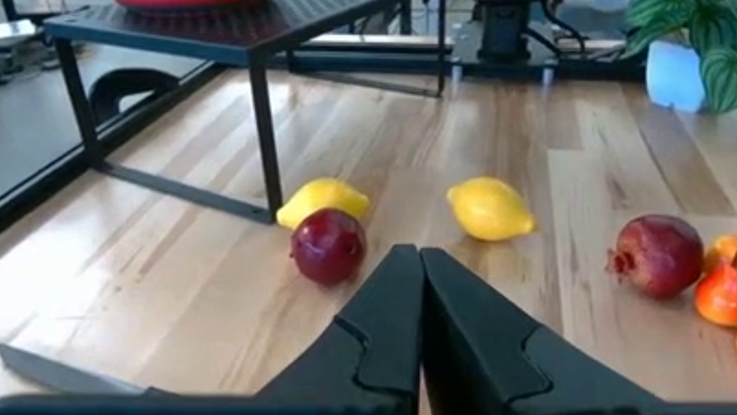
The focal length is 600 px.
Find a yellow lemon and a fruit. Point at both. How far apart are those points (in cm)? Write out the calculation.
Yellow lemon: pixel (490, 206), depth ≈ 40.9 cm
Fruit: pixel (657, 256), depth ≈ 34.7 cm
Offset in the image plane ≈ 8.9 cm
Depth offset = 40.9 - 34.7 = 6.2 cm
Distance = √(offset in the image plane² + depth offset²) = √(8.9² + 6.2²) = 10.8 cm
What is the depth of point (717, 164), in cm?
51.6
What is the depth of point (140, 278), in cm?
39.8
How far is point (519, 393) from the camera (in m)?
0.058
